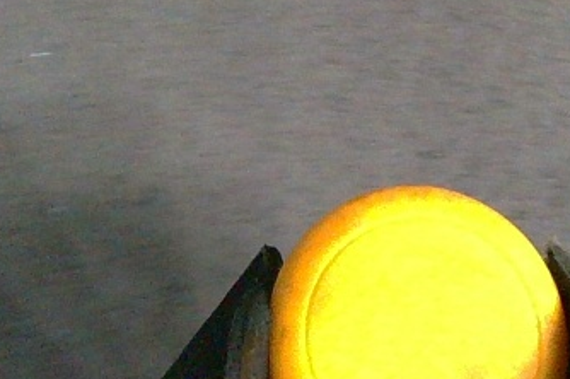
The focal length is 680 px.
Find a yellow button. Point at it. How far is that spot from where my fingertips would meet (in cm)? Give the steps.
Where the fingertips would meet: pixel (405, 271), depth: about 10.2 cm
Yellow button: pixel (420, 330), depth: about 8.1 cm
Forward = object depth - fingertip depth = 8.1 - 10.2 = -2.1 cm
Right of the fingertips: about 0.0 cm
Down from the fingertips: about 0.3 cm
Distance = sqrt(forward^2 + right^2 + down^2) = sqrt((-2.1)^2 + 0.0^2 + 0.3^2) = 2.1 cm
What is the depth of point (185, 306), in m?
0.245
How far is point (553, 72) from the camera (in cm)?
33.4
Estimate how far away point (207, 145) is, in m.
0.291
